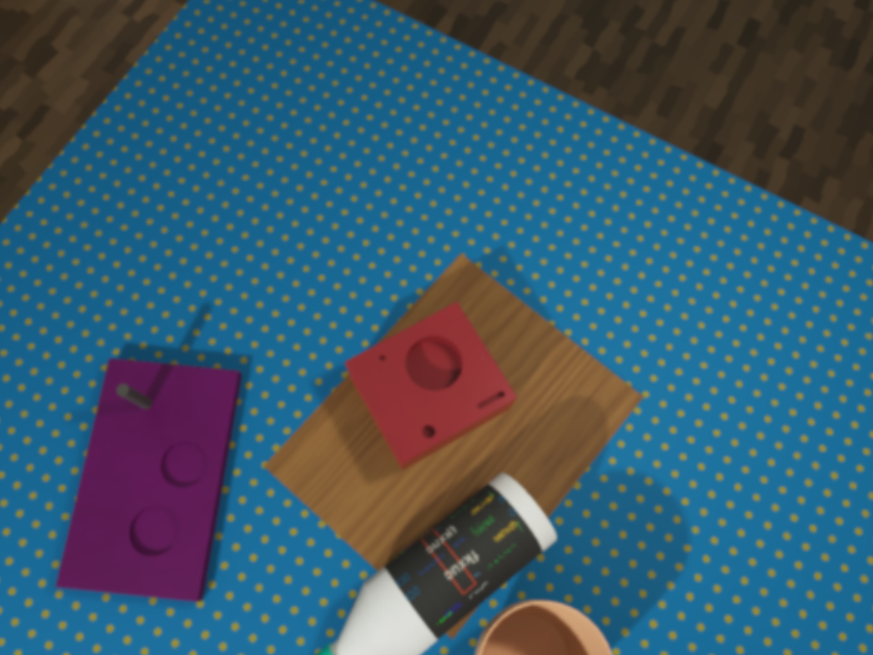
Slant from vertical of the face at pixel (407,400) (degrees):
90
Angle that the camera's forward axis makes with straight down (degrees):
20
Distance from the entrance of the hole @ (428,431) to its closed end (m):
0.008
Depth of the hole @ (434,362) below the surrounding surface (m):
0.015
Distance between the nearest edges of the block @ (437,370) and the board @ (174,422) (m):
0.098
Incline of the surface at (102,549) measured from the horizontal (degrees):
0
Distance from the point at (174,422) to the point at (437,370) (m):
0.235
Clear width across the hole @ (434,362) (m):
0.048
